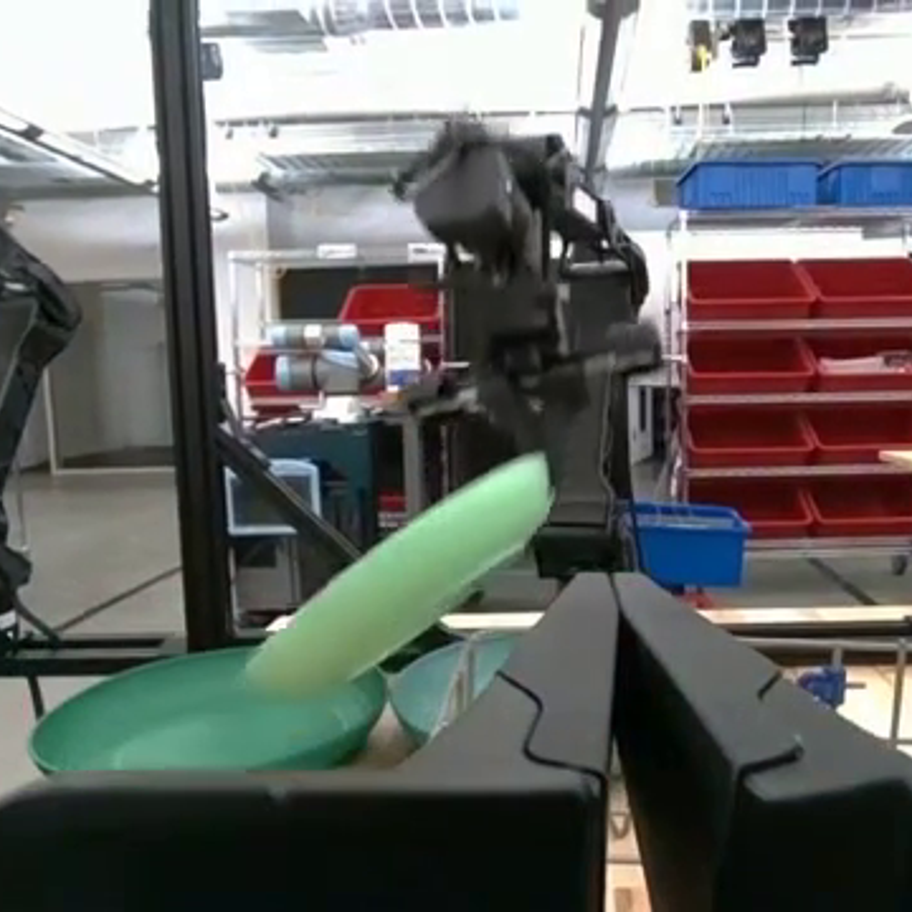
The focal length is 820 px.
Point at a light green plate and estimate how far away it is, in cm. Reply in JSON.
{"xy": [171, 718], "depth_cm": 63.7}
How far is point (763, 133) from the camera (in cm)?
480.1
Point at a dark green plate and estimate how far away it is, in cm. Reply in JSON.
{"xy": [419, 687], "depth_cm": 66.9}
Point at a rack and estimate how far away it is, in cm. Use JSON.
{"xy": [773, 447], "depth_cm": 371.2}
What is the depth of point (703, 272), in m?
3.732
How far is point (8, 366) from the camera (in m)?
0.775
